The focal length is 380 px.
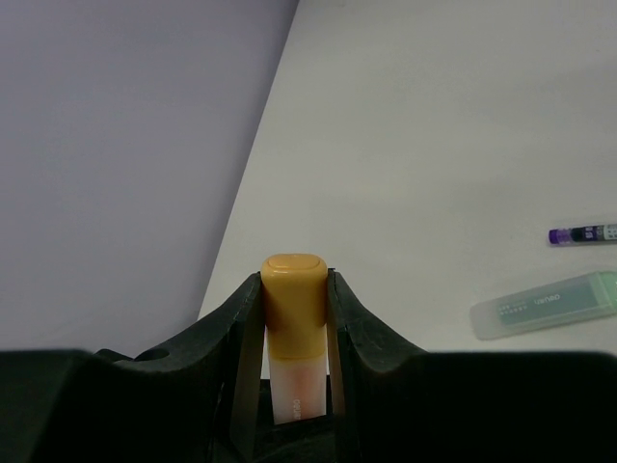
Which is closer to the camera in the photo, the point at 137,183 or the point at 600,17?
the point at 600,17

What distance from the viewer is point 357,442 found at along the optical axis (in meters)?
0.063

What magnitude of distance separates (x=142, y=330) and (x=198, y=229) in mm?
172

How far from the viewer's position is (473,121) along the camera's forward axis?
30.2cm

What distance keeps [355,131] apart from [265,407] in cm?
31.5

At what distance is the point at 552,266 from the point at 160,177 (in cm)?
49.2

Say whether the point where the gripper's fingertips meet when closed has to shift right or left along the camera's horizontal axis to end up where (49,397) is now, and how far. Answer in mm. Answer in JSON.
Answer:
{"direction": "left", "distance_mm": 17}

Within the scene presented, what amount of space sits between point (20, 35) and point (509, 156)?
1.742 ft

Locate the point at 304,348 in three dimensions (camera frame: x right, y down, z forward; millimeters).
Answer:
(-2, 43, 144)

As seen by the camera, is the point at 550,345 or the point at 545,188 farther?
the point at 545,188

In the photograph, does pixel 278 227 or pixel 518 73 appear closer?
pixel 518 73

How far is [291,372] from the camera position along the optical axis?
0.150 m

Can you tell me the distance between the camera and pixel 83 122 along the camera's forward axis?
482 mm

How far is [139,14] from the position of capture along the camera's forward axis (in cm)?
49.7

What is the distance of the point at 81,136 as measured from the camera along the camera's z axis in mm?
483

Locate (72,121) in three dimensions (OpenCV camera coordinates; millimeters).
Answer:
(-299, -143, 474)

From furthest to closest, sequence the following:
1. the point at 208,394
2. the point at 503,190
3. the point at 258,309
the point at 503,190 > the point at 258,309 > the point at 208,394

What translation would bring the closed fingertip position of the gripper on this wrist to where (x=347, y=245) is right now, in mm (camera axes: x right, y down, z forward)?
(42, -8, 227)

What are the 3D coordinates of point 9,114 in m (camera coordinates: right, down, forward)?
(-0.350, -0.140, 0.438)

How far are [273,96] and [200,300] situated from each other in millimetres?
341

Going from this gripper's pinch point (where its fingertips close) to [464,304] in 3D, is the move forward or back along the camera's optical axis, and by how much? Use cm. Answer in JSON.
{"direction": "forward", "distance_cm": 12.1}

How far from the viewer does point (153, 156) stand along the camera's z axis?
537 mm

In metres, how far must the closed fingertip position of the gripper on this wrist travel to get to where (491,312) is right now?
0.157

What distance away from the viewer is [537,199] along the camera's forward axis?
0.249 m

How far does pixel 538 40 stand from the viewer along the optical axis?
27.6cm

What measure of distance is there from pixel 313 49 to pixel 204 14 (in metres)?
0.169

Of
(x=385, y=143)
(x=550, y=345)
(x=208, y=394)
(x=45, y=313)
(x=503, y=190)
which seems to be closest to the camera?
(x=208, y=394)
